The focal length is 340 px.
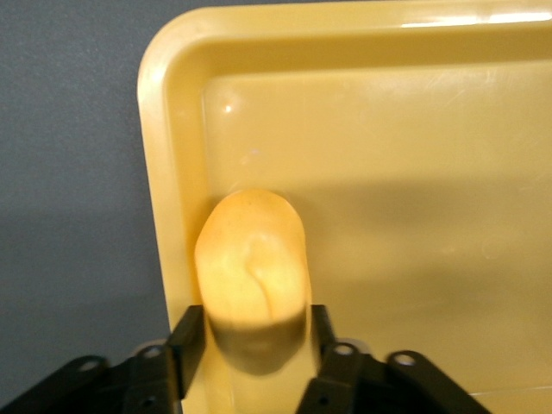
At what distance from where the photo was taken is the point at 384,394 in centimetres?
10.3

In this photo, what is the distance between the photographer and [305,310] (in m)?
0.162

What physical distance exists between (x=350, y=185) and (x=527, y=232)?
0.383 ft

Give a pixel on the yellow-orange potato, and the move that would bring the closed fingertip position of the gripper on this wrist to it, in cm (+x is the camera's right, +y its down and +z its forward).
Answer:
(252,263), offset (-0.1, -3.9, -1.7)

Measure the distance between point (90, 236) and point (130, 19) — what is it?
0.121 meters

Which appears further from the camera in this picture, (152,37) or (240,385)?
(240,385)

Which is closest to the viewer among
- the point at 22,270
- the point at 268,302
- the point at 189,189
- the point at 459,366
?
the point at 268,302

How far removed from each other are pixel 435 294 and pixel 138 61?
22.1 cm

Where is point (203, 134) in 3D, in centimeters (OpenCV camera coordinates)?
(-4.1, -4.1, 18.0)

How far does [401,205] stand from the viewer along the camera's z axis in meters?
0.197

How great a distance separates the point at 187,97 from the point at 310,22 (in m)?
0.069

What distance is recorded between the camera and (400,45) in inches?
6.58

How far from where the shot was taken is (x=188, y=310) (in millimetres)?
153

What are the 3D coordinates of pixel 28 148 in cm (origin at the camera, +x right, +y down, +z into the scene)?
(-13.6, -3.4, 18.1)

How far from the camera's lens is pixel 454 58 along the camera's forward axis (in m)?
0.179

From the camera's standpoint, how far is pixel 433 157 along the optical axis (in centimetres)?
19.2

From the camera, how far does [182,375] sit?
124 mm

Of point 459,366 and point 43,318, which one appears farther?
point 459,366
